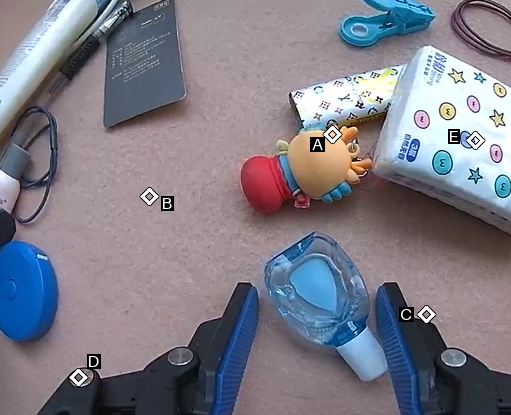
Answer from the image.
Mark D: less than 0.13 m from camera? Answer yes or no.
yes

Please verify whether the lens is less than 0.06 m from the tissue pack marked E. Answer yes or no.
no

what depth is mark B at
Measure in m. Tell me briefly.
Estimated at 0.149 m.

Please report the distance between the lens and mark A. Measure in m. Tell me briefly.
Depth: 0.124 m.

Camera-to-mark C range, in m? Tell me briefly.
Approximately 0.113 m.

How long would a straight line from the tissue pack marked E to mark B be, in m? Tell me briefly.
About 0.133 m.

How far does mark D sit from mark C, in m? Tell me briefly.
Somewhere around 0.117 m.

